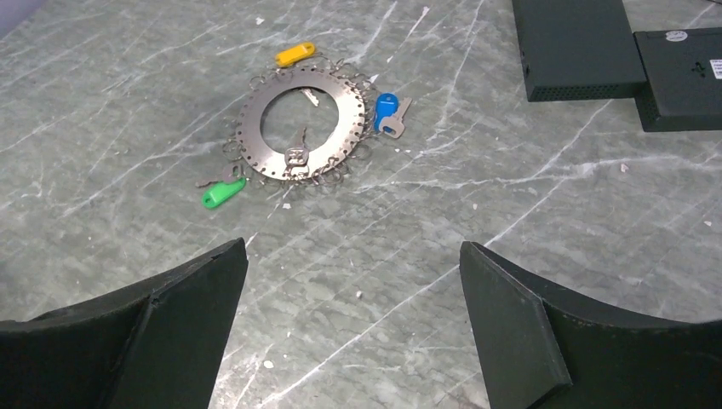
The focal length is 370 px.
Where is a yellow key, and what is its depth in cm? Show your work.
Position in the image: (301, 51)
Opposite edges: (276, 62), (314, 46)
Size in pixels = √((314 − 276)² + (62 − 46)²) = 41 px
Real size ≈ 4.8 cm
Depth = focal length × real size ÷ size in pixels = 370 × 4.8 ÷ 41 = 43.3 cm
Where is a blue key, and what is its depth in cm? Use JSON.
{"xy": [386, 101], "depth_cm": 38.7}
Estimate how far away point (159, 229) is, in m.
0.37
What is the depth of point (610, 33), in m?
0.36
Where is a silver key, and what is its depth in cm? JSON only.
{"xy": [392, 123], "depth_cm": 37.7}
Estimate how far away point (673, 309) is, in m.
0.29
